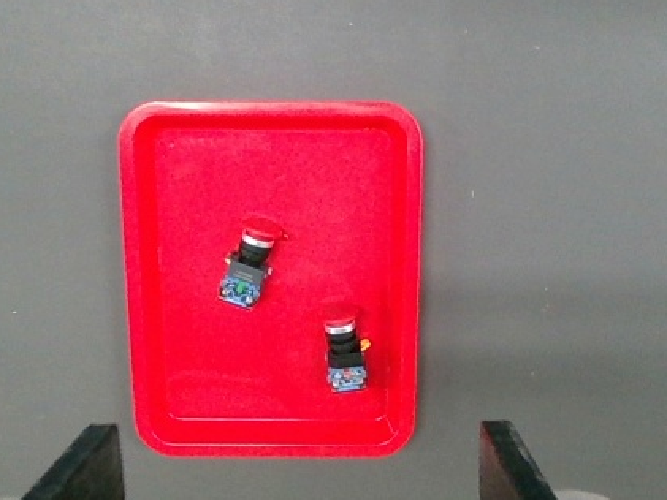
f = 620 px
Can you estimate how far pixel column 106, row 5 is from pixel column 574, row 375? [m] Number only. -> 0.556
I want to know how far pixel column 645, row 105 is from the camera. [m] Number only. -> 0.548
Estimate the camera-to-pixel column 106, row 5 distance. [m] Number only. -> 0.534
